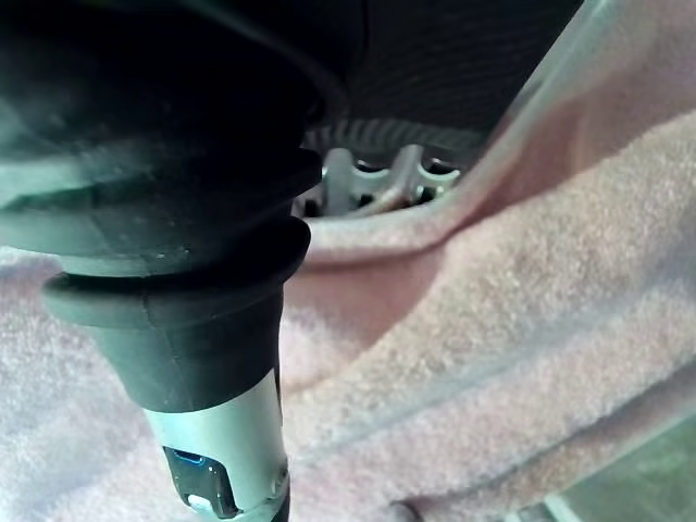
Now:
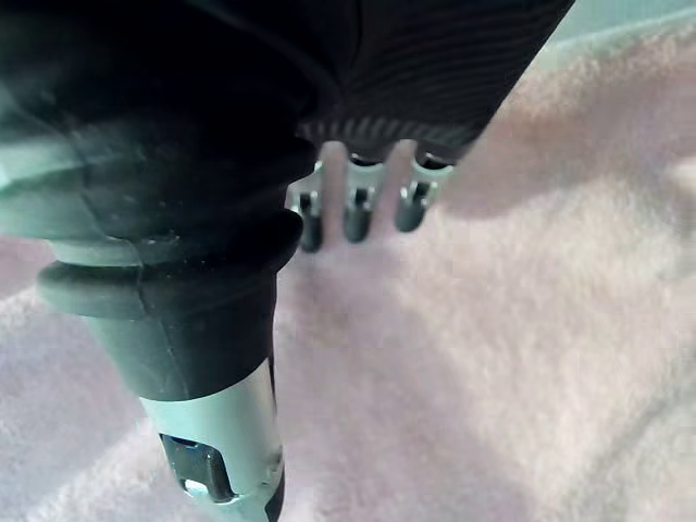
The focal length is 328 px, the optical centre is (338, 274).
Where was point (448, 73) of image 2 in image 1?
on the gripper
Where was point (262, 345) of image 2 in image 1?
on the gripper
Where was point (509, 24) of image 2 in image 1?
on the gripper
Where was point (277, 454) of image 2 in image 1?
on the gripper
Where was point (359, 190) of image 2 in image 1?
moved
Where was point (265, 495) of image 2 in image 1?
on the gripper
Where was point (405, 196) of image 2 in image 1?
moved
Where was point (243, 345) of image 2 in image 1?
on the gripper
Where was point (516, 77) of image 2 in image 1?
on the gripper
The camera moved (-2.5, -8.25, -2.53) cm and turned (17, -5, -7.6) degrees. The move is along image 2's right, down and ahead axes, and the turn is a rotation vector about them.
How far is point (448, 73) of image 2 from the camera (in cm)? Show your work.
Match in image 1: it moves with the camera, so can't triangulate
Depth: about 7.6 cm
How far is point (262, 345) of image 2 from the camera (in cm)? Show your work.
Match in image 1: it moves with the camera, so can't triangulate
Depth: about 7.3 cm
